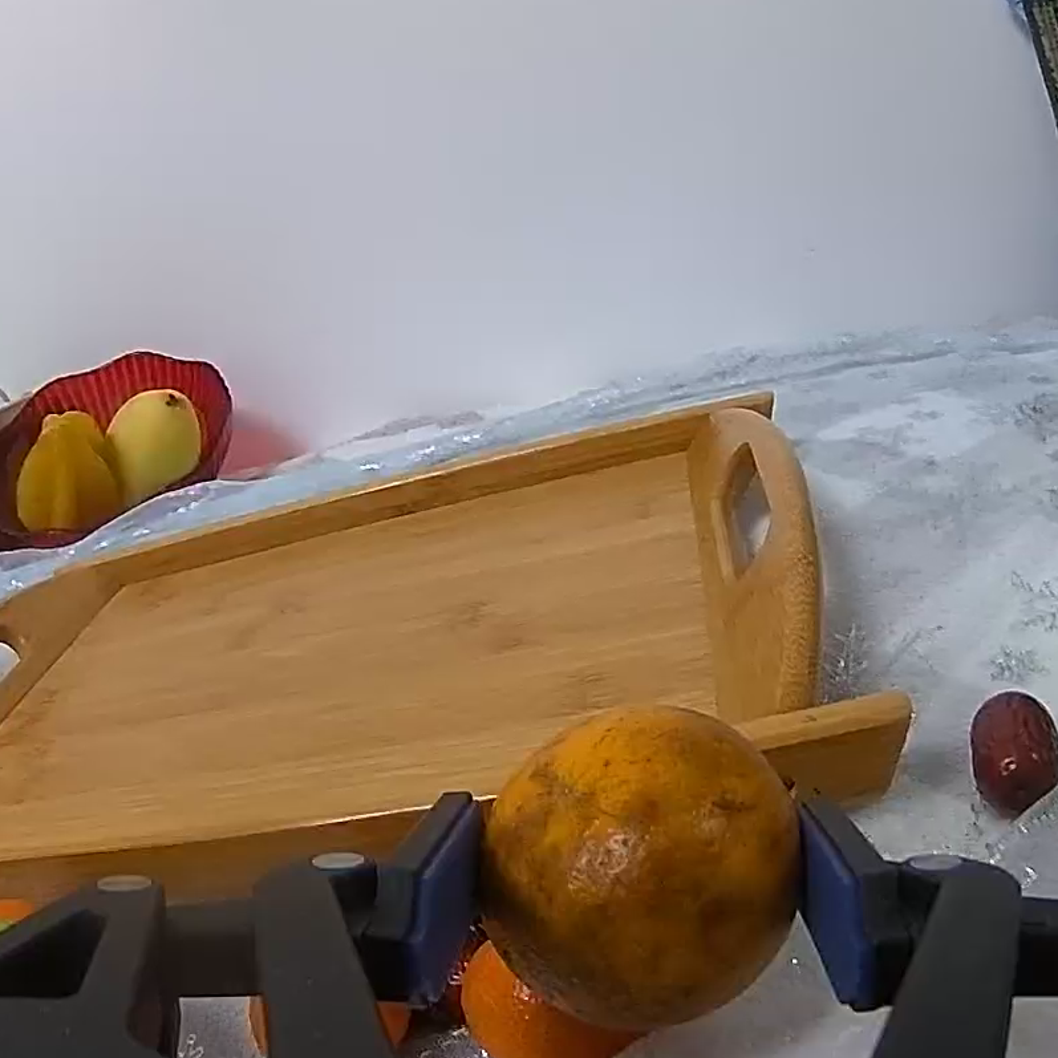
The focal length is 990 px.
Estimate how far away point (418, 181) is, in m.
0.743
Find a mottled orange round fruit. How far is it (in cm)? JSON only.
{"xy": [639, 876], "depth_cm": 11.6}
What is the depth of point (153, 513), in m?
0.566
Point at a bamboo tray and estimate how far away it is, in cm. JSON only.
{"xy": [240, 696], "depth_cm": 32.5}
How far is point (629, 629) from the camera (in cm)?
30.4
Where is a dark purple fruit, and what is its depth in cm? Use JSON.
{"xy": [1016, 750], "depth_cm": 20.6}
